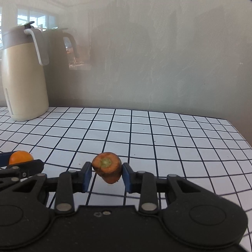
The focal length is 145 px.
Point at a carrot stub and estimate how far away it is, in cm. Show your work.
Location: (107, 168)
Opposite edges: (99, 176), (118, 156)
Apparent size = sqrt((118 - 99)**2 + (176 - 156)**2) = 28 px
Real size ~ 2.7 cm
Depth = focal length * real size / apparent size = 145 * 2.7 / 28 = 14.0 cm
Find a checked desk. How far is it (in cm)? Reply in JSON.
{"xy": [168, 136], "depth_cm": 28.2}
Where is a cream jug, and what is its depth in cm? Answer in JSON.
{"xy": [25, 77], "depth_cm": 31.4}
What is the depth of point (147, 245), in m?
0.036
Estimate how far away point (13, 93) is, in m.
0.318
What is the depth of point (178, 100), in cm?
39.6
